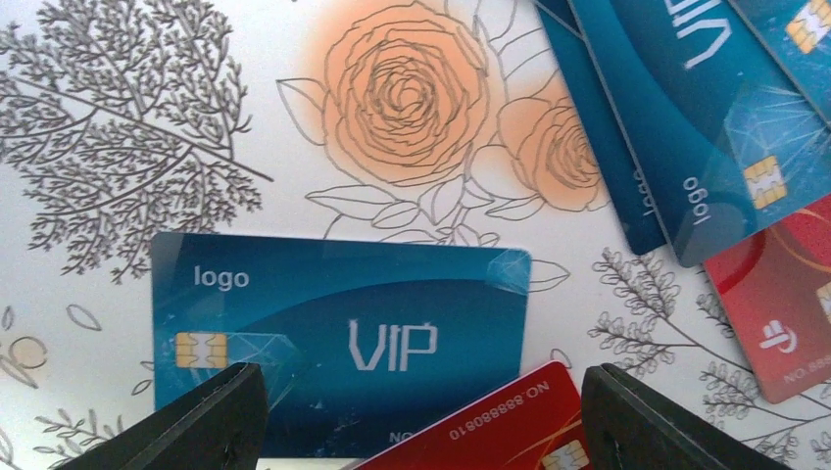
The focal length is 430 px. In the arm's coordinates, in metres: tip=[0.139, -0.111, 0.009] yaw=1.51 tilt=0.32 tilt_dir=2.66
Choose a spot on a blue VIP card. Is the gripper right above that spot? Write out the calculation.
Blue VIP card: at (379, 325)
Spot straight below the gripper: (421, 372)
Error right in the picture ≈ -0.010 m
Error up in the picture ≈ 0.012 m
Picture right, in the arm's axes = (cos(yaw), sin(yaw)) = (cos(1.51), sin(1.51)) = (0.061, 0.998)
Picture up, in the arm's axes = (-sin(yaw), cos(yaw)) = (-0.998, 0.061)
Move = error right × picture right + error up × picture up = -0.010 × (0.061, 0.998) + 0.012 × (-0.998, 0.061) = (-0.013, -0.009) m
Target = tip + move = (0.139, -0.111) + (-0.013, -0.009) = (0.126, -0.120) m
Length of the move = √((-0.013)² + (-0.009)²) = 0.016 m
Lined up (within 0.02 m)? 0.016 < 0.02, so yes
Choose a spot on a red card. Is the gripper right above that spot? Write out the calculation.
Red card: at (771, 271)
Spot straight below the gripper: (421, 372)
Error right in the picture ≈ 0.089 m
Error up in the picture ≈ 0.021 m
Picture right, in the arm's axes = (cos(yaw), sin(yaw)) = (cos(1.51), sin(1.51)) = (0.061, 0.998)
Picture up, in the arm's axes = (-sin(yaw), cos(yaw)) = (-0.998, 0.061)
Move = error right × picture right + error up × picture up = 0.089 × (0.061, 0.998) + 0.021 × (-0.998, 0.061) = (-0.016, 0.090) m
Target = tip + move = (0.139, -0.111) + (-0.016, 0.090) = (0.123, -0.021) m
Length of the move = √((-0.016)² + 0.090²) = 0.091 m
Lined up (within 0.02 m)? 0.091 ≥ 0.02, so no
